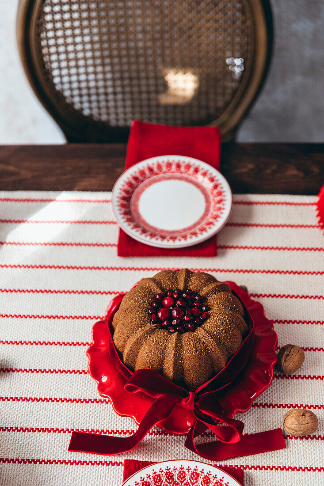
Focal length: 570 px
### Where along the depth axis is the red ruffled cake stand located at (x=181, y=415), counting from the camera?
About 0.675 m from the camera.

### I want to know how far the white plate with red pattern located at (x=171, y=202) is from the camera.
0.917 m from the camera.

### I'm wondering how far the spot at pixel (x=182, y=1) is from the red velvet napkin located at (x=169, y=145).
It's about 0.312 m.

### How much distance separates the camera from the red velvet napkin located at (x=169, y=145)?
I'd say 1.002 m.

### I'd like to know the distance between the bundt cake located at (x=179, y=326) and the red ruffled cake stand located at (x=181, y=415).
Approximately 0.105 m.

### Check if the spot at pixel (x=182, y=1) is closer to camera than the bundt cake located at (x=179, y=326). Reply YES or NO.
NO

